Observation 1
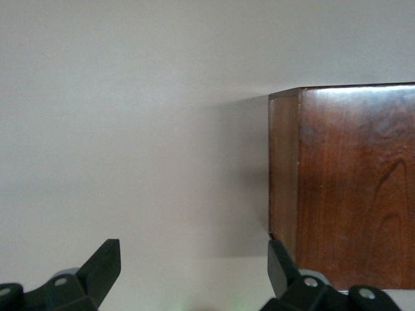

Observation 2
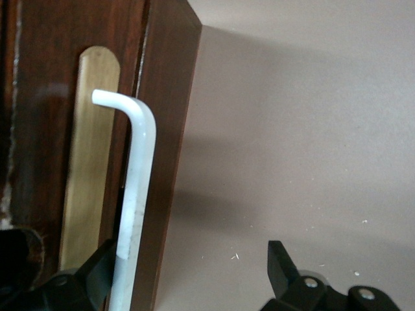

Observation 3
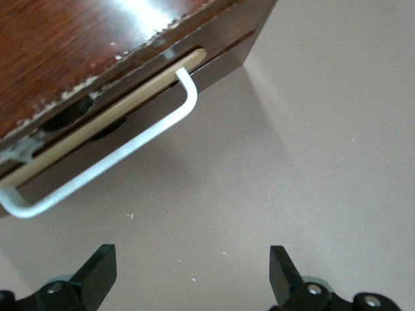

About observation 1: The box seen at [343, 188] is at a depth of 39.4 centimeters.
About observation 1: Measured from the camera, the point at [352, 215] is 40.3 centimeters away.
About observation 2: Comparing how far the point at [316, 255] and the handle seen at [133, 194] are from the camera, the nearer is the handle seen at [133, 194].
